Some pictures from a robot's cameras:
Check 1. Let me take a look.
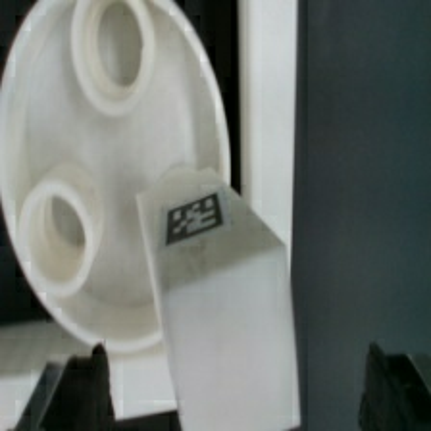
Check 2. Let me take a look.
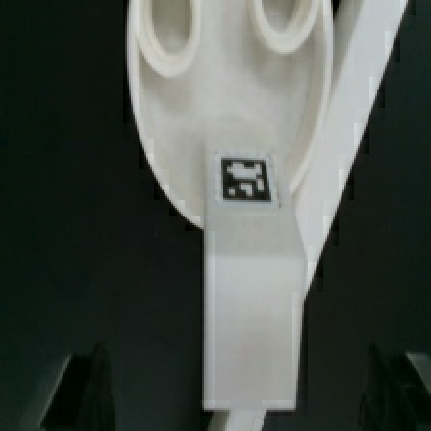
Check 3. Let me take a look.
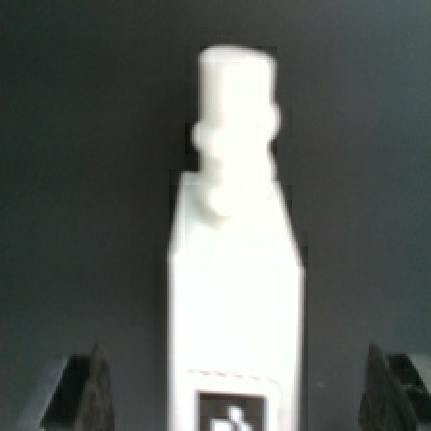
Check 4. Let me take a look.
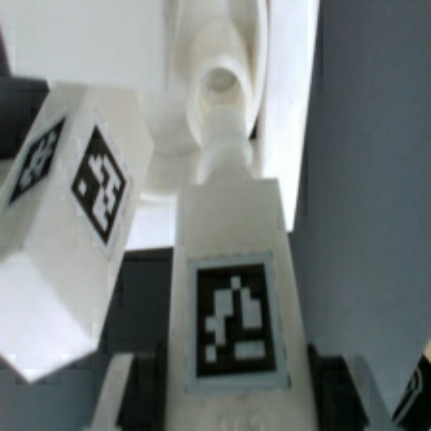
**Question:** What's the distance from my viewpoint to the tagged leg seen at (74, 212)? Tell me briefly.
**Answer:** 11.1 centimeters from the camera.

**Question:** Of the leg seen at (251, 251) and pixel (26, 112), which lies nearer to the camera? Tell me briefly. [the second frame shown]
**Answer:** I'd say the leg seen at (251, 251).

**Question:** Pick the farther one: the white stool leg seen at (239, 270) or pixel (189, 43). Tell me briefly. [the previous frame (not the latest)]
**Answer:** Pixel (189, 43) is farther.

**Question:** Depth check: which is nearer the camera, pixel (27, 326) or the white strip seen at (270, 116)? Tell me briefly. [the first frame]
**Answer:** The nearer one is the white strip seen at (270, 116).

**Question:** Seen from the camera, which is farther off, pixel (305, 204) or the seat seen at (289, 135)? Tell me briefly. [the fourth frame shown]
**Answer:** Pixel (305, 204) is the more distant one.

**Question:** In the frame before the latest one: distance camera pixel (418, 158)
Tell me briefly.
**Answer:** I'd estimate 11.2 centimeters.

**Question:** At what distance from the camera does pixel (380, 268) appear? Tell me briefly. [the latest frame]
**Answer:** The camera is 24.6 centimeters from pixel (380, 268).

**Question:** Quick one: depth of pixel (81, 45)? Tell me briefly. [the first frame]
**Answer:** Close to 12.0 centimeters.

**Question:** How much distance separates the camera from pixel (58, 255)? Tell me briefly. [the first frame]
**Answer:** About 14.6 centimeters.

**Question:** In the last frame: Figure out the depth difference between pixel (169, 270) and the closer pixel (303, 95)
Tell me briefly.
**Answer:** 9.4 centimeters behind.

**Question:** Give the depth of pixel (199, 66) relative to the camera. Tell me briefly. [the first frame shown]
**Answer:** Around 14.1 centimeters.

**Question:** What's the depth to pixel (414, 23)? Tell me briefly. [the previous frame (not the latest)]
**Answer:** It's roughly 10.7 centimeters from the lens.

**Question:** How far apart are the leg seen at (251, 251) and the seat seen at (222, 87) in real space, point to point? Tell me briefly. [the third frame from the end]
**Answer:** Close to 7.9 centimeters.

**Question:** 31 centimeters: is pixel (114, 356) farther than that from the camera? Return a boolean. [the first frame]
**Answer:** False

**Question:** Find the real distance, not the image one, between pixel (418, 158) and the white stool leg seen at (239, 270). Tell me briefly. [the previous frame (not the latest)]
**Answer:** Just about 7.5 centimeters.

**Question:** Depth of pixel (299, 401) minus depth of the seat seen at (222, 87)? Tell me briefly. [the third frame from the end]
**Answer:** 5.6 centimeters.

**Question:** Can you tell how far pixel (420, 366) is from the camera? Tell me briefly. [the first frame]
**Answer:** It's about 7.4 centimeters away.

